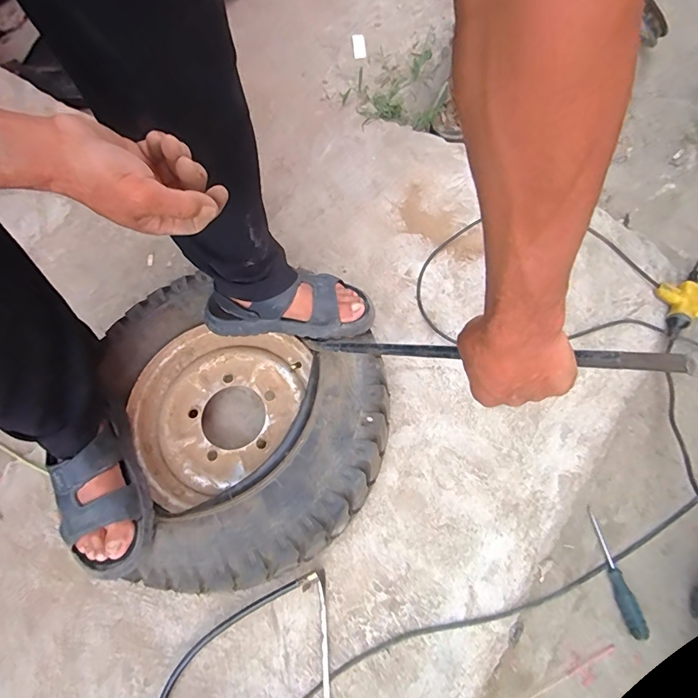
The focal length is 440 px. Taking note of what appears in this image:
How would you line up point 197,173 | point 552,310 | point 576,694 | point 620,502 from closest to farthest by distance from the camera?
point 552,310 < point 197,173 < point 576,694 < point 620,502

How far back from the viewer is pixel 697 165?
1.059m

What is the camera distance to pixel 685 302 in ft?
2.836

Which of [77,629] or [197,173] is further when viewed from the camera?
[77,629]

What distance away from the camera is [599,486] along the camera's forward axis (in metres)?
0.776

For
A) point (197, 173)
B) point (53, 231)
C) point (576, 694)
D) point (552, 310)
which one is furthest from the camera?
point (53, 231)

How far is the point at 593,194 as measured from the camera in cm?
24.8

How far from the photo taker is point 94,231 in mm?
1023

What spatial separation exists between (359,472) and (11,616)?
0.592 metres

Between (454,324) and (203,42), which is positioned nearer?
(203,42)

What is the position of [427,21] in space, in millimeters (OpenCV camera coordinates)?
(228, -945, 1266)

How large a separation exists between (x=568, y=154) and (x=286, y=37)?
1399 mm

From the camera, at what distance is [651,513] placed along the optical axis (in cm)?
75.0

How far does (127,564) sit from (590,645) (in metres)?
0.688

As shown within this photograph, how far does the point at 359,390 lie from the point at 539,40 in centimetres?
53.2

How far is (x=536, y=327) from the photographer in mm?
310

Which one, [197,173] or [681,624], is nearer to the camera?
[197,173]

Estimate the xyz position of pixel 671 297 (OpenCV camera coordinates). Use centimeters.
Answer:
(64.4, -10.3, 87.6)

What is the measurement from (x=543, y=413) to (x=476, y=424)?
121 mm

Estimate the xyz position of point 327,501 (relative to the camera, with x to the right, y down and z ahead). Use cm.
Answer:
(-3.1, 21.5, 61.7)

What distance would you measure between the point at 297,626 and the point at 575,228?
2.230 feet

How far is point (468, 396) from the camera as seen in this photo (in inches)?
31.33

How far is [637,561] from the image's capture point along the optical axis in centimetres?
71.7
